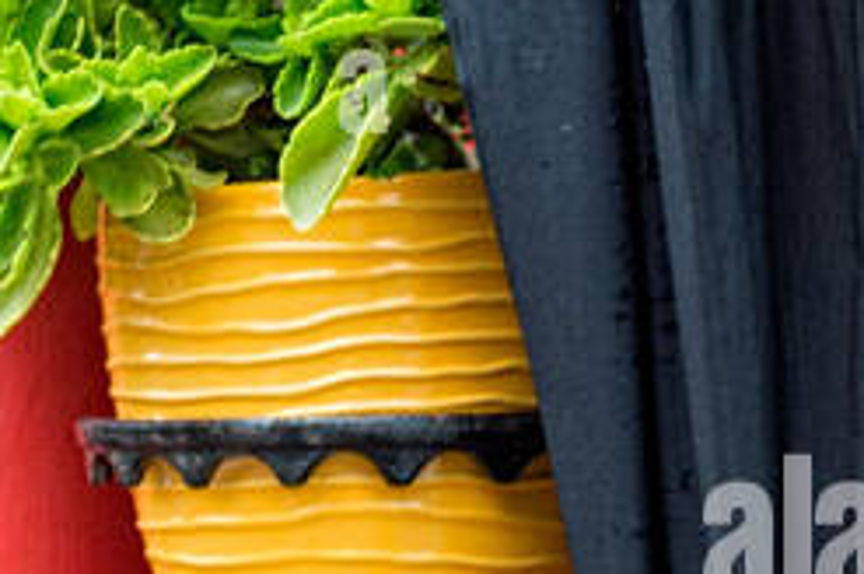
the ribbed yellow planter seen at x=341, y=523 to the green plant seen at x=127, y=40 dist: 0.13 m
